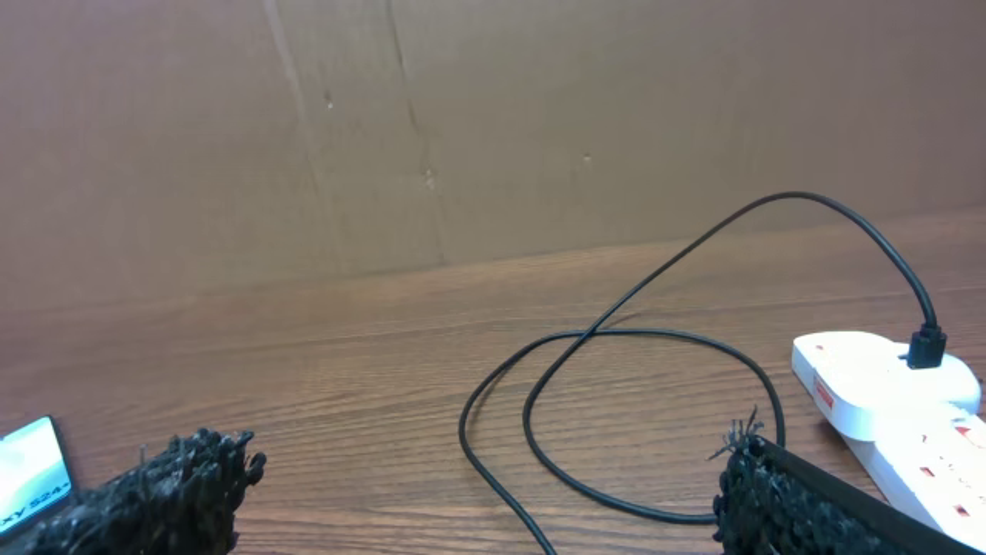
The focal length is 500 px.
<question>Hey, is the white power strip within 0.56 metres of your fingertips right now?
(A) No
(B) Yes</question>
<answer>(B)</answer>
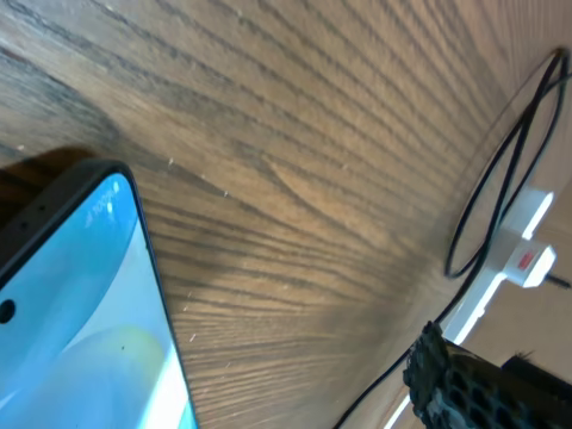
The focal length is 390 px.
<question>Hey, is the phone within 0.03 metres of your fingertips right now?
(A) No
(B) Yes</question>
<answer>(A)</answer>
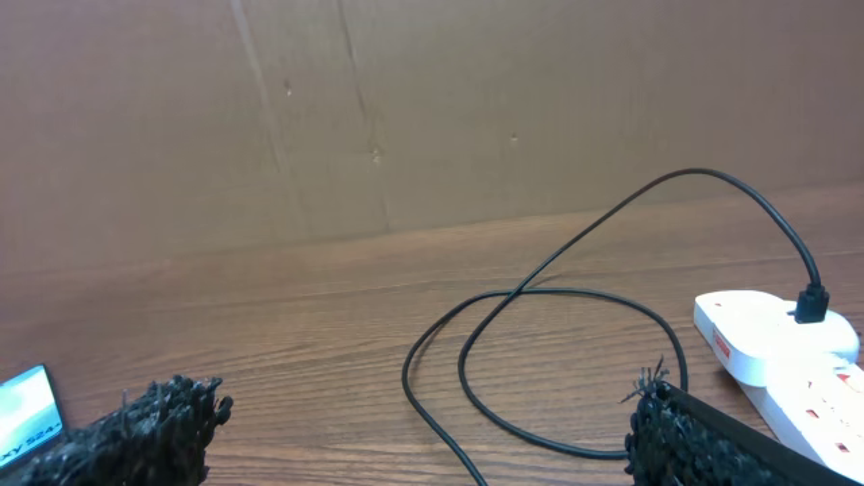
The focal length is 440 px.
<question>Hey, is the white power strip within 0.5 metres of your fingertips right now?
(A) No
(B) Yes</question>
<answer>(B)</answer>
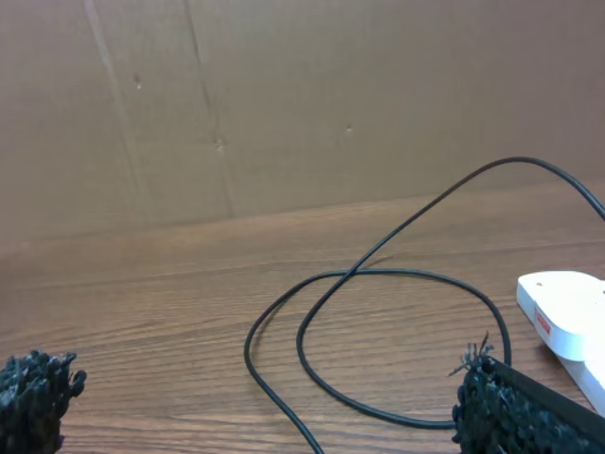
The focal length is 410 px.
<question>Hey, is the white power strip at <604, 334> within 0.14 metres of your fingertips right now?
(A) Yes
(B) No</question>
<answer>(B)</answer>
